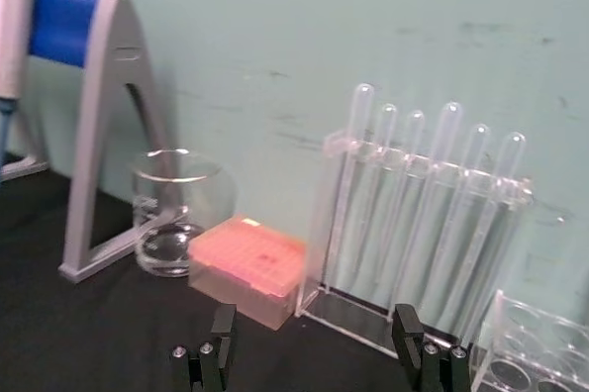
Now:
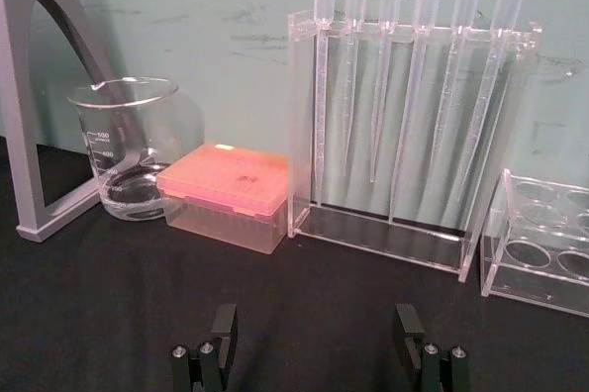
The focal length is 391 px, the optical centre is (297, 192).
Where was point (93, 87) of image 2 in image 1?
[150, 154]
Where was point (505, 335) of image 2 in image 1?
out of view
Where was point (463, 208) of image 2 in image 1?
[457, 318]
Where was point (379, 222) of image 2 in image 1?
[379, 316]
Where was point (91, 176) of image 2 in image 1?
[131, 226]
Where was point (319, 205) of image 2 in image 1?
[327, 289]
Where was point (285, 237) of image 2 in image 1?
[292, 315]
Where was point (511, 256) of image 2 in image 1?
[493, 375]
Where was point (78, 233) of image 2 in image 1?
[111, 279]
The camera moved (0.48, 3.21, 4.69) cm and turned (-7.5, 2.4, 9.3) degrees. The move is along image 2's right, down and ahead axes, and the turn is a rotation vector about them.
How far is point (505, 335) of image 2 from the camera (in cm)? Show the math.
Match in image 1: out of view, so can't triangulate
Depth ~ 26.1 cm
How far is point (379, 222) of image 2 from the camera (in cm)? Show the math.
Match in image 1: (379, 316)
Lens distortion: small
With the camera's turn undone = (379, 316) rotated by (7.5, -2.4, -9.3) degrees = (374, 248)
Disparity in y = 248 - 222 = 26 px
Pixels from centre = 248 - 192 = 56 px
Depth = (focal length * move down - pixels from centre * move ahead) / disparity = (391 * 3.21 - 56 * 4.69) / 26 = (1255.11 - 262.64) / 26 = 992.47 / 26 = 38.2 cm
